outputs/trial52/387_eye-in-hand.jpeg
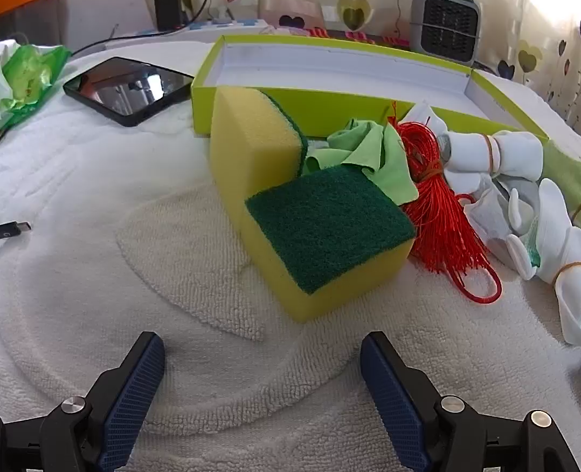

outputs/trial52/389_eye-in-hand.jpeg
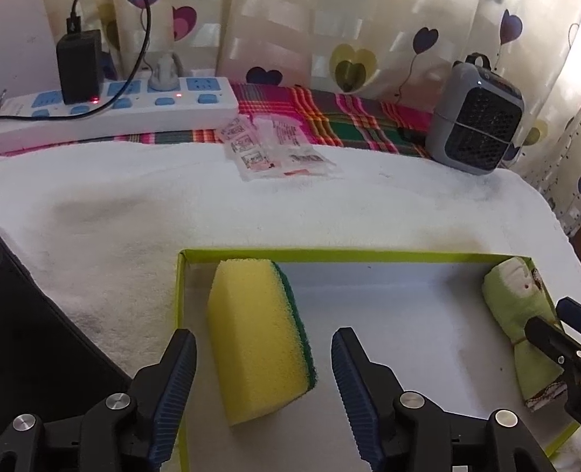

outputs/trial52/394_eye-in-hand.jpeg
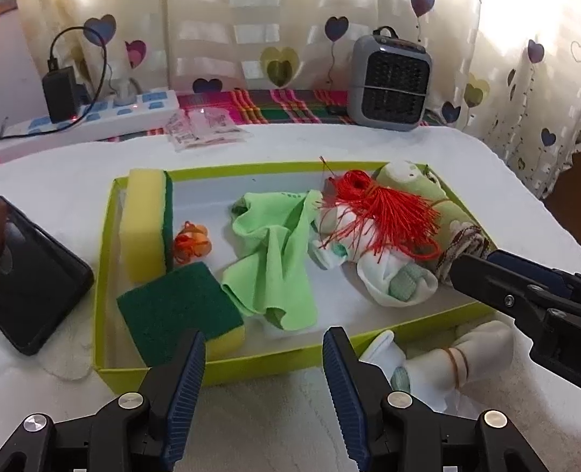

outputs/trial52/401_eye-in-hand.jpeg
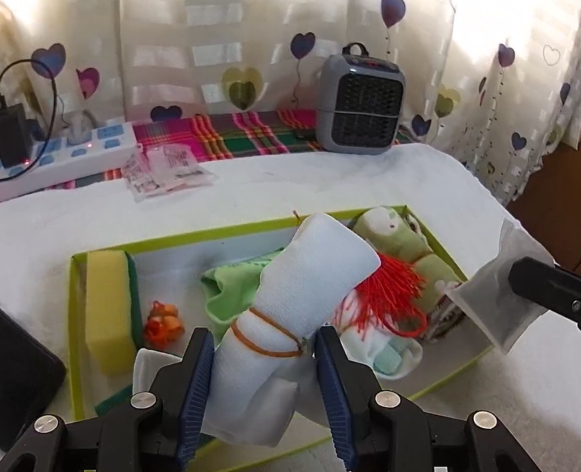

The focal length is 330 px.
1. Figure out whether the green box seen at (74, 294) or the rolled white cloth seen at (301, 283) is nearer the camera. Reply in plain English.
The rolled white cloth, I think.
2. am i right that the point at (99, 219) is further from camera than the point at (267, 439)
yes
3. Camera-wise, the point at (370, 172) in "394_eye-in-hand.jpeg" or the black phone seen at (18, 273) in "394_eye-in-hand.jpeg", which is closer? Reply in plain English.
Going with the black phone seen at (18, 273) in "394_eye-in-hand.jpeg".
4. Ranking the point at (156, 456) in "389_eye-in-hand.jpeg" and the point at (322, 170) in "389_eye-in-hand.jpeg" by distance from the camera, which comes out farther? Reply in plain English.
The point at (322, 170) in "389_eye-in-hand.jpeg", by depth.
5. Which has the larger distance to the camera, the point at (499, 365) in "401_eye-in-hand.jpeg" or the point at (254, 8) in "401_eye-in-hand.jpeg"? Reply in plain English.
I think the point at (254, 8) in "401_eye-in-hand.jpeg".
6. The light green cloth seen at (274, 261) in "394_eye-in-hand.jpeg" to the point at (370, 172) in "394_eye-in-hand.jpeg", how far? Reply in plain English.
Close to 0.146 m.
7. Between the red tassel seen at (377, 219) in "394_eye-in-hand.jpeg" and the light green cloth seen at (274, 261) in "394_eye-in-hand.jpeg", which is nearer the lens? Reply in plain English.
the light green cloth
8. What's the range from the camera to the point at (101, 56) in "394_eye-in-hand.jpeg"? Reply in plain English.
Close to 0.346 m.
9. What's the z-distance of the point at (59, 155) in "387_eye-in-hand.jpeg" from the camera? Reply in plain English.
Roughly 0.196 m.
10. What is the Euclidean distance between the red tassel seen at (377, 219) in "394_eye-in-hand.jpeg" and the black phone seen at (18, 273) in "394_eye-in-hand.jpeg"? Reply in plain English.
I get 0.253 m.
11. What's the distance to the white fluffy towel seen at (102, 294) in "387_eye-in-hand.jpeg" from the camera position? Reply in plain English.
0.125 m from the camera.
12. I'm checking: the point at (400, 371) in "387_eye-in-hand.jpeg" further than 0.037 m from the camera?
yes
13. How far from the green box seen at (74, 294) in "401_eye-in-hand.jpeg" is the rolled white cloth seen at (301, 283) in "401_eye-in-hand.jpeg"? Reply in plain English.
My estimate is 0.153 m.
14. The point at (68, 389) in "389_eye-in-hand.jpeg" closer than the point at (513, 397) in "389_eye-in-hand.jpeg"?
yes
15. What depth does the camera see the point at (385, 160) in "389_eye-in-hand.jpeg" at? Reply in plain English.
About 0.331 m.
